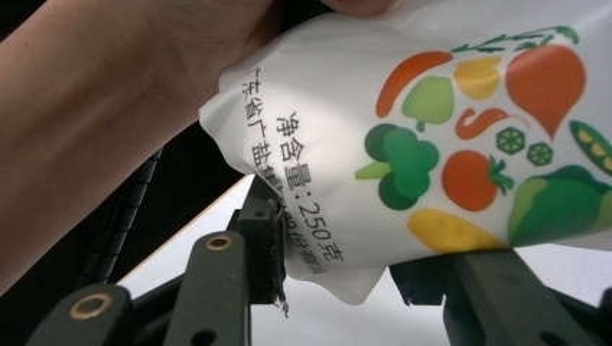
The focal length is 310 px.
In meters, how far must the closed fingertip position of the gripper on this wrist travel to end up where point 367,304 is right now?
0.136

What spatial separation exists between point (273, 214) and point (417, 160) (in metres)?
0.036

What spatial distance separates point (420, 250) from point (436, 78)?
37 millimetres

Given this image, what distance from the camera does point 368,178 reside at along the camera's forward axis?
0.069 m

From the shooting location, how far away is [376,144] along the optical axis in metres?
0.067

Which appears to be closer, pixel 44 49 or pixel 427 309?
pixel 44 49

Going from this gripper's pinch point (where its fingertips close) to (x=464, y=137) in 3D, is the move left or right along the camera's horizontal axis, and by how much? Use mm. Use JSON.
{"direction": "right", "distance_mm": 23}

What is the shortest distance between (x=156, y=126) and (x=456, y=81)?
118mm

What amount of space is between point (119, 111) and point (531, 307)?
141 millimetres

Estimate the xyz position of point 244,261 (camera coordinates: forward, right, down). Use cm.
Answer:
(6.6, -1.3, 1.9)

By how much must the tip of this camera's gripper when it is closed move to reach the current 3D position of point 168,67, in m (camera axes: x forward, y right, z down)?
(0.006, -0.061, -0.047)

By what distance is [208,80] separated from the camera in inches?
4.84

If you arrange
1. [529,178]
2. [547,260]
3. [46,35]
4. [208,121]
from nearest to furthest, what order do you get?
1. [529,178]
2. [208,121]
3. [46,35]
4. [547,260]

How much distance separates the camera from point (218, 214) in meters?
0.428

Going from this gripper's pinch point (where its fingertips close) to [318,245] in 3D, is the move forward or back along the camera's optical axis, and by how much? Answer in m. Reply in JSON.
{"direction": "back", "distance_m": 0.034}

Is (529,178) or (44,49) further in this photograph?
(44,49)

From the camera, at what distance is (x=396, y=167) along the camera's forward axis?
0.067m

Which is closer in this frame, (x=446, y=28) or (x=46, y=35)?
(x=446, y=28)

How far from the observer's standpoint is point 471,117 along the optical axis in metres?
0.061

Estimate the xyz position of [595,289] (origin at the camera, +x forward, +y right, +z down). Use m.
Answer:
(0.168, 0.156, 0.063)

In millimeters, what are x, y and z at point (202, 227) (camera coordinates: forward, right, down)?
(414, -135, 72)

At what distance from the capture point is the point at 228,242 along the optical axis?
0.233ft

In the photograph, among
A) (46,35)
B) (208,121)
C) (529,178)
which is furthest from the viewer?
(46,35)

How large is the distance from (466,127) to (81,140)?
135mm

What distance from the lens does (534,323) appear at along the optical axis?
0.051m

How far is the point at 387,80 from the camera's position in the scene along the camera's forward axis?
2.66 inches
